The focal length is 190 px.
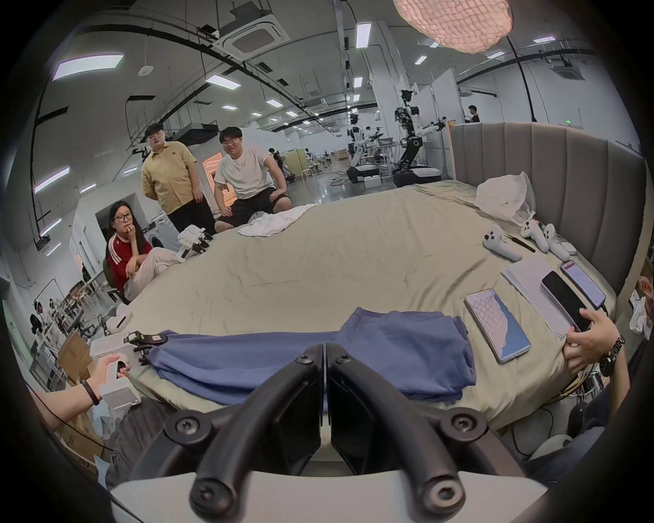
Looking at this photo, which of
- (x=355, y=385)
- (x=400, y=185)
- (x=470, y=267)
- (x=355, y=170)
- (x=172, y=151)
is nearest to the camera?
(x=355, y=385)

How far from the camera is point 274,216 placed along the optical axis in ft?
3.746

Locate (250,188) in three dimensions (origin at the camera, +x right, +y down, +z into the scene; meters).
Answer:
(-0.698, -0.672, 1.594)

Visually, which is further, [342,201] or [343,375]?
[342,201]

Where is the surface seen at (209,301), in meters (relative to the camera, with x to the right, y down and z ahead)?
(-0.370, 0.124, 0.533)

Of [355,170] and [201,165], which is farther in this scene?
[201,165]

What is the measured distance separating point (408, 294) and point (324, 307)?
6.96 inches

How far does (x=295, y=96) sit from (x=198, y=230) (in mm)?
7520

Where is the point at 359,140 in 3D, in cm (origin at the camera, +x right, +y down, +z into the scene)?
(68.5, -256.3, 352.3)

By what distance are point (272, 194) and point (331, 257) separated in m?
1.195

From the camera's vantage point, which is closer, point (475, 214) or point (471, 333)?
point (471, 333)

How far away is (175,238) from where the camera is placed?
2.251m

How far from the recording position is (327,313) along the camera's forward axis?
38.6cm

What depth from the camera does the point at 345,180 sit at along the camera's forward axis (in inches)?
177.72

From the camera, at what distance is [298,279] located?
515mm

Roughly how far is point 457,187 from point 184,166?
2.206 metres

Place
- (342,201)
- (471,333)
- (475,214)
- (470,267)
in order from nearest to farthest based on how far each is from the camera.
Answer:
1. (471,333)
2. (470,267)
3. (475,214)
4. (342,201)

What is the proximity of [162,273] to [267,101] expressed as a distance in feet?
24.584

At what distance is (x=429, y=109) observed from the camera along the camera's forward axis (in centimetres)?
246.1

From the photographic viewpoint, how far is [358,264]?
508 millimetres

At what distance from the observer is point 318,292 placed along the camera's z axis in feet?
1.473

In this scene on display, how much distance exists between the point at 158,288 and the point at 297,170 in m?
6.730

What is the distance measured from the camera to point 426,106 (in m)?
2.492
